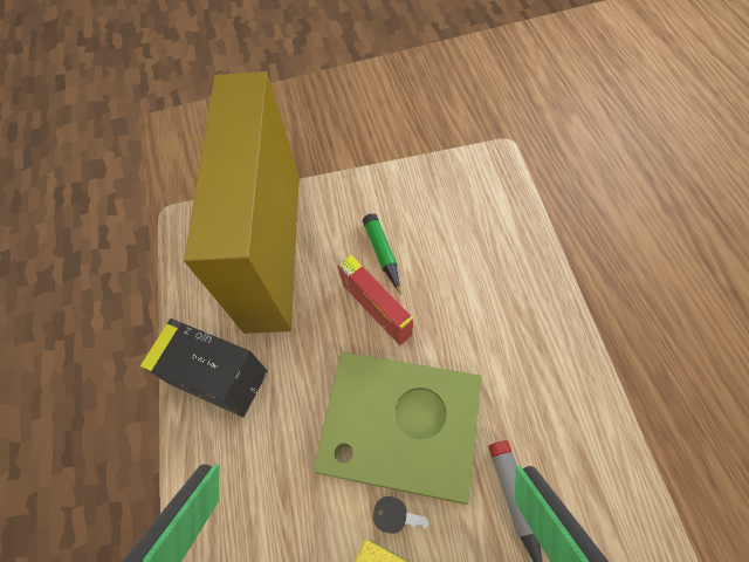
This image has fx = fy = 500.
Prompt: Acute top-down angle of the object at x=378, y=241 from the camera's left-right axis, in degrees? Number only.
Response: 71

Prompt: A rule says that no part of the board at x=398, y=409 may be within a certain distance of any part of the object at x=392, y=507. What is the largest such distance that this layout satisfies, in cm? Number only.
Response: 0.6

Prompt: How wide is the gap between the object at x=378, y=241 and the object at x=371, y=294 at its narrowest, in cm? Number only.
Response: 1.7

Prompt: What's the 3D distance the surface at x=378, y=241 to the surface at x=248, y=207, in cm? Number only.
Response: 16.2

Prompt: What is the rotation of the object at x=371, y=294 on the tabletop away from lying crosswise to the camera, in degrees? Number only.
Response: 49

